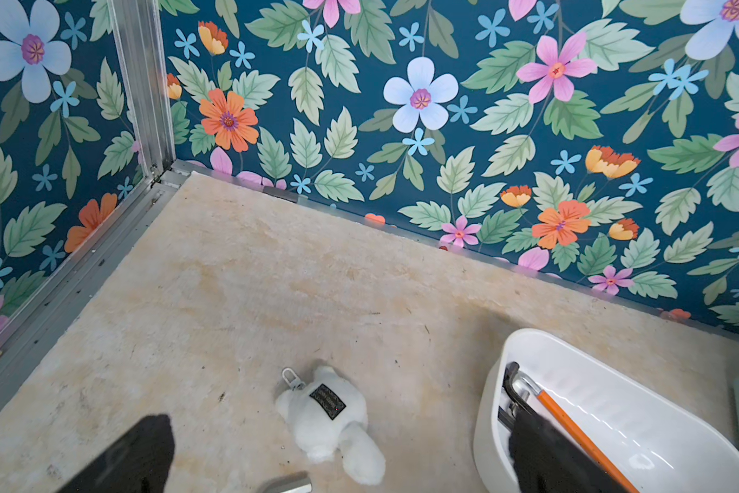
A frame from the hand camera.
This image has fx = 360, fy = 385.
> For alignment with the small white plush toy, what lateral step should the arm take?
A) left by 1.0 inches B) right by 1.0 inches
A
